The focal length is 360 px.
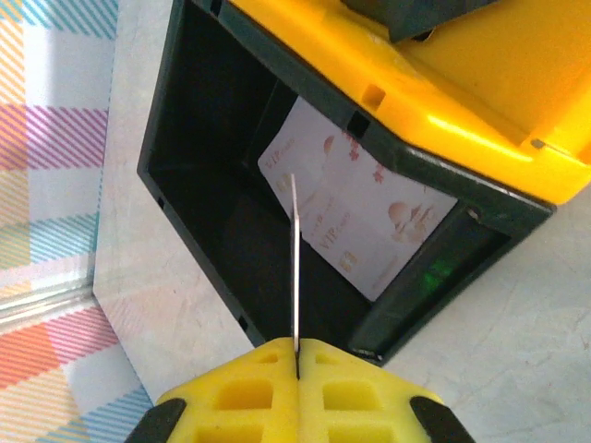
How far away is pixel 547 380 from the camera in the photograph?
0.526 ft

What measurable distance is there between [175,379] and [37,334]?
0.967 feet

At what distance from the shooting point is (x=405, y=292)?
154mm

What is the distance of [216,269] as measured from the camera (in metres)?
0.188

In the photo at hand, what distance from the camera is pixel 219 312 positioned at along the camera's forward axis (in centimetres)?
34.1

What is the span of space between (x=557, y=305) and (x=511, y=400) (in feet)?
0.178

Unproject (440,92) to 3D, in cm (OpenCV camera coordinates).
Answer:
(5.2, -4.5, 12.5)

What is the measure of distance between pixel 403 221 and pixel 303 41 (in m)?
0.105

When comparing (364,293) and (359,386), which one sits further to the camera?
(364,293)

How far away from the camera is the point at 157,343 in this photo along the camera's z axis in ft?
1.498

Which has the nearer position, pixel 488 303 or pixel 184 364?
pixel 488 303

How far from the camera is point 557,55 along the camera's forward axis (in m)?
0.133

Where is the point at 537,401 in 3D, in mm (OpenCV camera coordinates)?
(113, 82, 165)

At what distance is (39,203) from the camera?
0.490 meters

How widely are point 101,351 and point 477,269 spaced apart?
24.32 inches

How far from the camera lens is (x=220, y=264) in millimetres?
192

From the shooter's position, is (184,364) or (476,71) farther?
(184,364)

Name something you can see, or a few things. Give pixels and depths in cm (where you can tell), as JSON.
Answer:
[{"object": "credit card", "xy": [295, 267]}, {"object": "black bin", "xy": [199, 198], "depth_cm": 22.2}]
